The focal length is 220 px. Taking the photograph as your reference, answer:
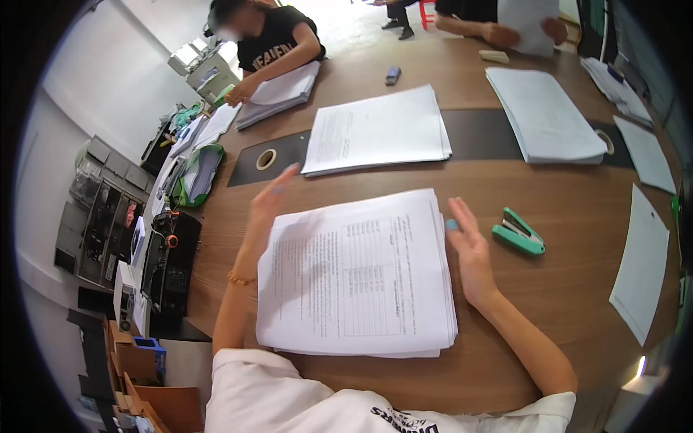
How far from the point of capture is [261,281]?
360mm

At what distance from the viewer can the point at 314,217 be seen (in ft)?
1.235

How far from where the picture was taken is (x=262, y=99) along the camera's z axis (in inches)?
26.33

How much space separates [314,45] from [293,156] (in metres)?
0.449

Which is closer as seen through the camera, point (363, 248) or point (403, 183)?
point (363, 248)

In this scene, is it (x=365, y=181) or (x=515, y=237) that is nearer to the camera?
(x=515, y=237)

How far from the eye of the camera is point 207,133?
84.3 cm

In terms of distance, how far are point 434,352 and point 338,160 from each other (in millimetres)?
404

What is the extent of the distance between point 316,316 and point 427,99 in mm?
484

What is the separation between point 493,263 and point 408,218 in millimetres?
146

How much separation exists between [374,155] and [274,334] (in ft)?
1.239

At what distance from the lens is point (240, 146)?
2.206 ft

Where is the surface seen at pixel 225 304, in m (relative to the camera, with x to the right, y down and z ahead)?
(-0.207, 0.135, 0.290)

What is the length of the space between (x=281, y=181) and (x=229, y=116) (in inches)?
30.90

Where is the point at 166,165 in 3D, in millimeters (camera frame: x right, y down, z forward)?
(-1279, -364, 1060)

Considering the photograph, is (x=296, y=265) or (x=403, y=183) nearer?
(x=296, y=265)

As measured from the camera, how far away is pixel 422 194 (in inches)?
12.52

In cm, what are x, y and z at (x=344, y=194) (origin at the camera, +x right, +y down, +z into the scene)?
(-2.1, -4.8, 42.1)

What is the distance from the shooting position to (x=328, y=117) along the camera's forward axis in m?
0.525

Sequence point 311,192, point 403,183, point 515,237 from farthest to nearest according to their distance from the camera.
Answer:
point 311,192, point 403,183, point 515,237

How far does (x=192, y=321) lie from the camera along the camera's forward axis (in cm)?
45.0

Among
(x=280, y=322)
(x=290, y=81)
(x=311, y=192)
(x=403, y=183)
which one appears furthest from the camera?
(x=290, y=81)

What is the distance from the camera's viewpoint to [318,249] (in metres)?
0.339
